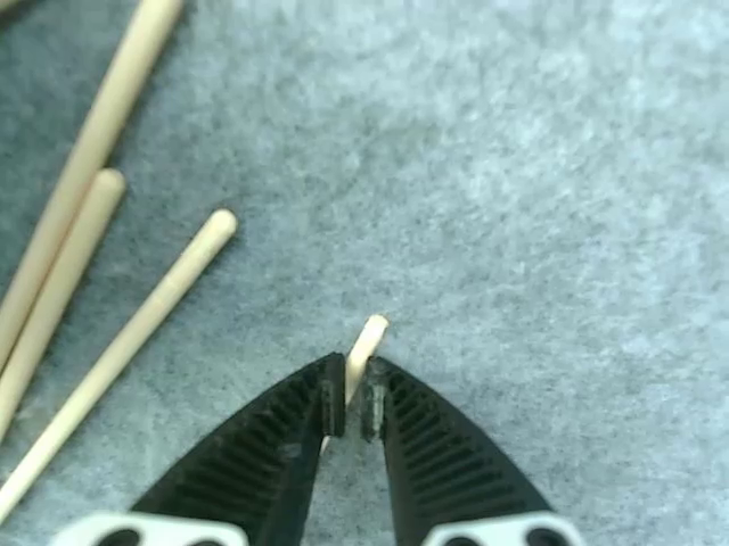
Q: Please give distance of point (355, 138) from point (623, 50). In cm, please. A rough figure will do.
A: ~5 cm.
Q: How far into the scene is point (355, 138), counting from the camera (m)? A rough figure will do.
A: ~0.10 m.
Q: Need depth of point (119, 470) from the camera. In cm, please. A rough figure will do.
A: ~14 cm.
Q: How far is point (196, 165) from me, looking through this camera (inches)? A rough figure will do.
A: ~4 in.
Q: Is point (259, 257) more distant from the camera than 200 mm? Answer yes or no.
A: No.
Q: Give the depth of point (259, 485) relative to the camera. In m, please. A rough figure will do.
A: ~0.09 m.
